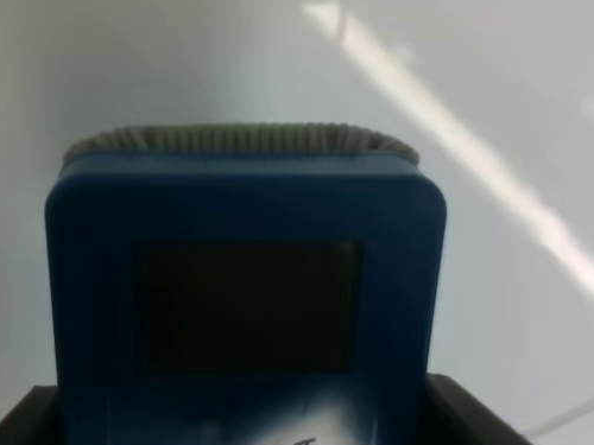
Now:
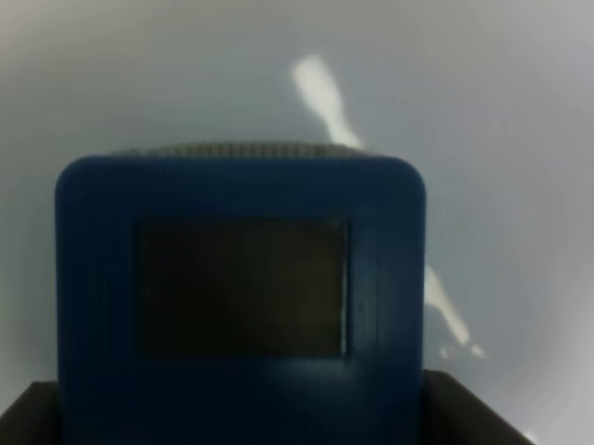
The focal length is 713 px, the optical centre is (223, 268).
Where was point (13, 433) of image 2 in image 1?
on the gripper
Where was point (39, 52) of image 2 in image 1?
out of view
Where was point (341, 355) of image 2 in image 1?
moved
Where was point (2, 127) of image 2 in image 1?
out of view
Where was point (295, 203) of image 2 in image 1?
moved
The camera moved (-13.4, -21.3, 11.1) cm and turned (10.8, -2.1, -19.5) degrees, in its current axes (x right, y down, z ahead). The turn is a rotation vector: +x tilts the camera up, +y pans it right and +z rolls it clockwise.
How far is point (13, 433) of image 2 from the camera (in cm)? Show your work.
Match in image 1: it moves with the camera, so can't triangulate
Depth ≈ 9.7 cm
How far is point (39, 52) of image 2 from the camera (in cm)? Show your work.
Match in image 1: out of view, so can't triangulate
Depth ≈ 13.4 cm
